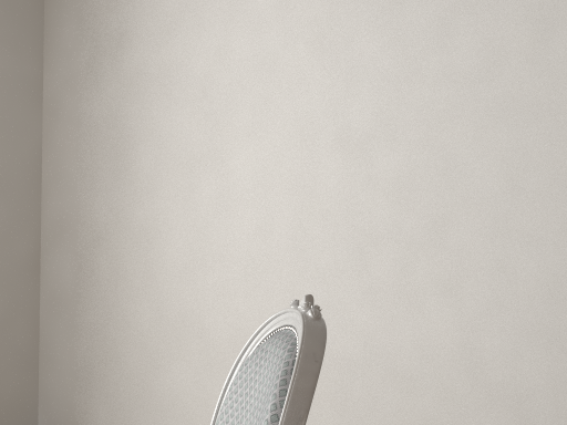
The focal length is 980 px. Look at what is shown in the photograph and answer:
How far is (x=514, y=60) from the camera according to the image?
3083 millimetres

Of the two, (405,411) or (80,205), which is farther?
(80,205)

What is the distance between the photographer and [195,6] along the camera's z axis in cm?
403

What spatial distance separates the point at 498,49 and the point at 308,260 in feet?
3.39

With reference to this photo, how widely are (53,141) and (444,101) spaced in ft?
6.99

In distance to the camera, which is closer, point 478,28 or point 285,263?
point 478,28

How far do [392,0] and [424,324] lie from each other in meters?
1.12

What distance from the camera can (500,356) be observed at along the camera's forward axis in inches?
121

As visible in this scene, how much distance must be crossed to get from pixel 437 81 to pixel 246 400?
2.15 meters

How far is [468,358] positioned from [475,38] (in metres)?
1.03

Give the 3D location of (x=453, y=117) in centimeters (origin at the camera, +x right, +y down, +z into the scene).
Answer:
(56, -31, 322)

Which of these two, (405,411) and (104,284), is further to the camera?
(104,284)

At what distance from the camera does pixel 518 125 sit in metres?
3.07

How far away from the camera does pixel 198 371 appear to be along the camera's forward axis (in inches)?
156

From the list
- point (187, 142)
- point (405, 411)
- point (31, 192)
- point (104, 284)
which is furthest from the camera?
point (31, 192)

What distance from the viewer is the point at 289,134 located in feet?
12.1

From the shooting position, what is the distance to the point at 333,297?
3519mm

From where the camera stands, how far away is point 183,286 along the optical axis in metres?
4.03

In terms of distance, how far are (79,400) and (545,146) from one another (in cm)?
249

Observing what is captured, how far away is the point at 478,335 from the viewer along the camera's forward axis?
3135mm

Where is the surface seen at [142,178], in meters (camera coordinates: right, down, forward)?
(-0.61, -0.14, 4.22)

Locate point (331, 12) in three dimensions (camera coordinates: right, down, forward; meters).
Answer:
(0.17, -0.73, 3.57)

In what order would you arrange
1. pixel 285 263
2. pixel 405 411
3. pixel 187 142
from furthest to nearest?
pixel 187 142
pixel 285 263
pixel 405 411
